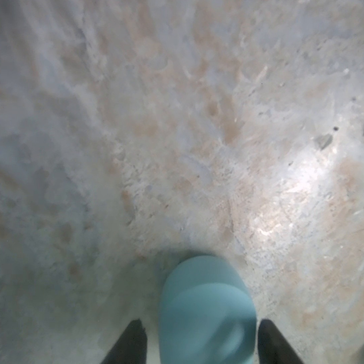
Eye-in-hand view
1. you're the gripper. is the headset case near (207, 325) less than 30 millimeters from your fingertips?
Yes
